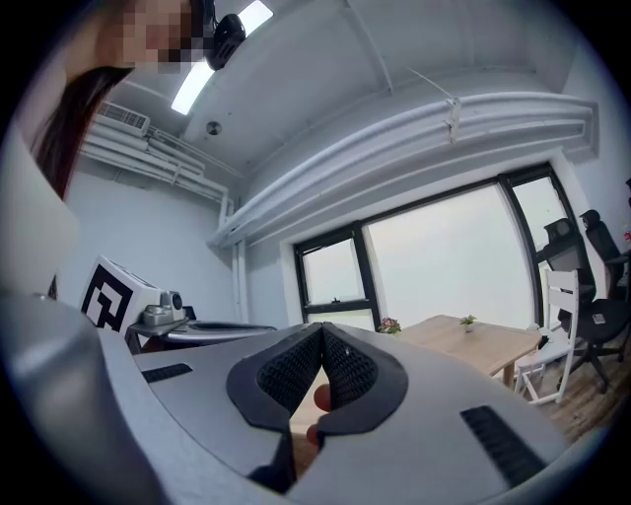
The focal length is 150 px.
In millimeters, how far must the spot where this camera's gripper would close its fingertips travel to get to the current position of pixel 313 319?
1942

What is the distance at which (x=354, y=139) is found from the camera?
87.1 centimetres

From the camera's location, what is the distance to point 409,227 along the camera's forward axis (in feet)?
4.67

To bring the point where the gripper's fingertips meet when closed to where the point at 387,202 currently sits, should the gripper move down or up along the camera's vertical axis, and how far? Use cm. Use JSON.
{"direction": "up", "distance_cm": 52.1}

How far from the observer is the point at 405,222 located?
145.2cm

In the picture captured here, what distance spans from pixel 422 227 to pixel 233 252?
254.4 cm

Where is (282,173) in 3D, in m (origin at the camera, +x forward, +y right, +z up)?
(1.978, -0.566, 1.139)

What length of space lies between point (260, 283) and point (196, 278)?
3.093ft

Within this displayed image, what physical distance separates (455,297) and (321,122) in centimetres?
270.0

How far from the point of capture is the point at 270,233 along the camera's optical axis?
2.03 m

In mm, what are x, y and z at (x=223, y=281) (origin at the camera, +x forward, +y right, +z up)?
(2050, -1531, -472)

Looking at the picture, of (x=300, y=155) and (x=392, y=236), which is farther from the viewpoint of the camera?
(x=300, y=155)

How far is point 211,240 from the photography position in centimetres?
195.8

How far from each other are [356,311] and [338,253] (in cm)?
69.9

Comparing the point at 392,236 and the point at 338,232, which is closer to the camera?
the point at 392,236

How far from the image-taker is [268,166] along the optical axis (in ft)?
7.24

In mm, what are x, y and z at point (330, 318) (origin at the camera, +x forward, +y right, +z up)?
(1729, 114, -819)

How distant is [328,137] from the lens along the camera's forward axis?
1.61 m

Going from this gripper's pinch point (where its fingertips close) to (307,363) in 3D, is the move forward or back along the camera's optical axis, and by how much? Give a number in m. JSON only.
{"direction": "back", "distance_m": 0.024}

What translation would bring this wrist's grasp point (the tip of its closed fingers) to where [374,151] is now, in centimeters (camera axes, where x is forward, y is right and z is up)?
(87.3, 41.1, 82.0)

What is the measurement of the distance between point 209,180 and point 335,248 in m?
2.18

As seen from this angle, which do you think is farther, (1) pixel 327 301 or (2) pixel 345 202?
(1) pixel 327 301

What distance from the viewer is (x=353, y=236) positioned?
1654 mm

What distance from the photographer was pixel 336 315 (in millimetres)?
1693

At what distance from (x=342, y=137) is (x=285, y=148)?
102.4 cm
